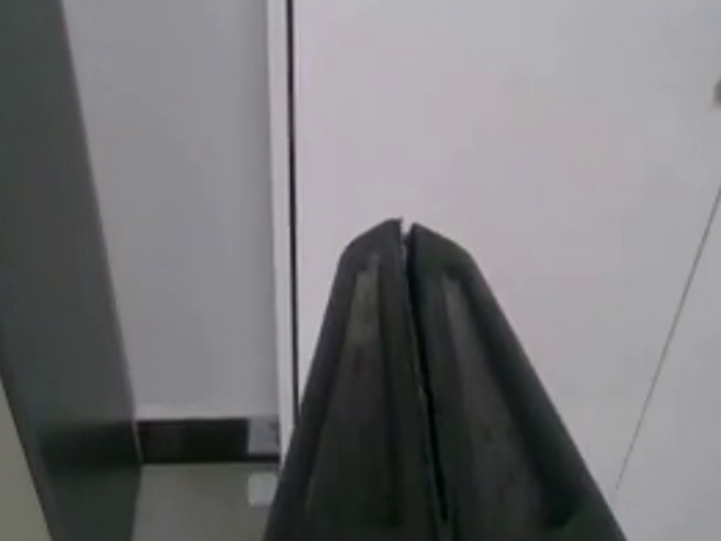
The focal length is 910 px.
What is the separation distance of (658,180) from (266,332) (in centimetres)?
53.4

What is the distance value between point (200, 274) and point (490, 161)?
483mm

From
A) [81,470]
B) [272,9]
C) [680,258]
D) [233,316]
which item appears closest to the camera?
[272,9]

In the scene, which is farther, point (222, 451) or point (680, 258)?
point (222, 451)

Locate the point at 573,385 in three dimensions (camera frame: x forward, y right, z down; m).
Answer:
(0.667, 0.157, 0.086)

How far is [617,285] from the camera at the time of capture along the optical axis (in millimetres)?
610

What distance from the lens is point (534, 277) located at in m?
0.598

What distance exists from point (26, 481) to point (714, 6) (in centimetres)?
56.9

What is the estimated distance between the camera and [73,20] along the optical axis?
76.4 cm

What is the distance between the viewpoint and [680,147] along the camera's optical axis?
0.545m

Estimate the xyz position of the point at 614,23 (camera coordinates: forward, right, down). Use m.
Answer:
(0.490, 0.137, -0.133)

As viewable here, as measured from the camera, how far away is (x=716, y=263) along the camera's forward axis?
609mm

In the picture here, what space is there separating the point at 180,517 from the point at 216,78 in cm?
52.3

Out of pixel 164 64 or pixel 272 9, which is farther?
pixel 164 64

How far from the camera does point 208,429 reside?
3.552 ft

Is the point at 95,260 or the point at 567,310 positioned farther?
the point at 95,260

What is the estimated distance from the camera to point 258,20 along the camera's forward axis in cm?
77.8

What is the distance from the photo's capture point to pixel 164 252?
3.028 ft

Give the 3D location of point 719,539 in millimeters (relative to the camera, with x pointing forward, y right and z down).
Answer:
(830, 333, 251)

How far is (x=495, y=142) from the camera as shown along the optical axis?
1.732 ft

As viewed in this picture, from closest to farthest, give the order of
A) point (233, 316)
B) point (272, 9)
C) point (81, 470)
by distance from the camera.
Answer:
1. point (272, 9)
2. point (81, 470)
3. point (233, 316)

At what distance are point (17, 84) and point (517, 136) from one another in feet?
1.100

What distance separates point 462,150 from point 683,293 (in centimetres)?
20.8
